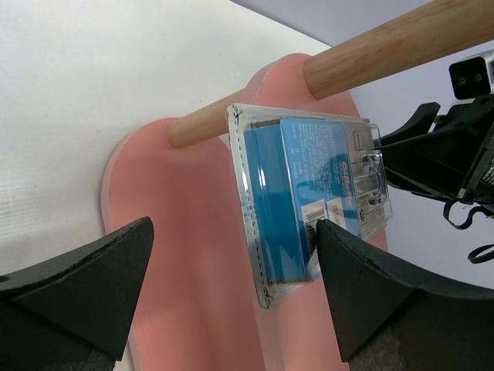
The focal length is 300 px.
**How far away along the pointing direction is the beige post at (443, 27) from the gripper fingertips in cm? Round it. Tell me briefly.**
The beige post at (443, 27): 8 cm.

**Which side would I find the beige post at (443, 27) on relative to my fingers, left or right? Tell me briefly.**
Right, I think.

